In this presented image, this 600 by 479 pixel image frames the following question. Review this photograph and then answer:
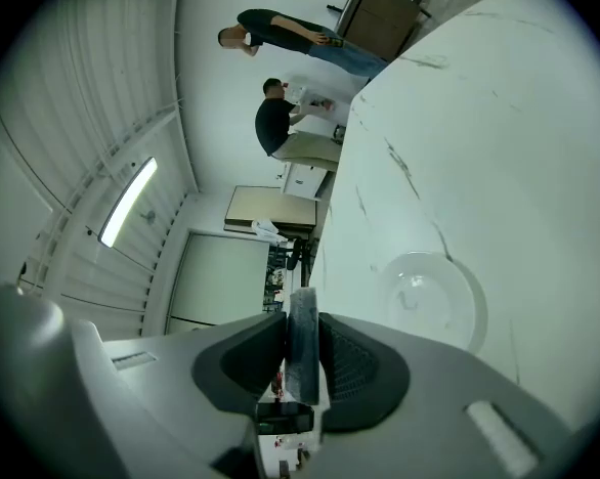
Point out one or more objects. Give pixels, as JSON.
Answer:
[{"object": "clear round plate", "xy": [430, 294]}]

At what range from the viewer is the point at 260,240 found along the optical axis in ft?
11.944

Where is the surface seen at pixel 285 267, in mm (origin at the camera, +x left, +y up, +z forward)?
(351, -660, 3588)

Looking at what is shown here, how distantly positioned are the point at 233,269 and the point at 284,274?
113.3 cm

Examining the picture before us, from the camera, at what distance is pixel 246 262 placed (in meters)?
3.406

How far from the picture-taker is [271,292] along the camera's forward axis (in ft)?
10.979

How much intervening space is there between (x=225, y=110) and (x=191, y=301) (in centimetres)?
369.5

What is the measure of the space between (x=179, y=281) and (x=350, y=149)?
12.825ft

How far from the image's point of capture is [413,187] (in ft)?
0.660

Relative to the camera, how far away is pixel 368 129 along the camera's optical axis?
1.113 feet

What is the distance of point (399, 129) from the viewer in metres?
0.229

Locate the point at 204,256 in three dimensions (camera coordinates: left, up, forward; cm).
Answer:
(218.1, -38.4, 322.6)

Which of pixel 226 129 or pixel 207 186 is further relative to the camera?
pixel 207 186

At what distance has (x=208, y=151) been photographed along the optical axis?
2680 mm

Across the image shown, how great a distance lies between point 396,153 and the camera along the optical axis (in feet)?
0.784

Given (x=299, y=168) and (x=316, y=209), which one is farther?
(x=316, y=209)

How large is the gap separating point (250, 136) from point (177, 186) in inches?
79.40
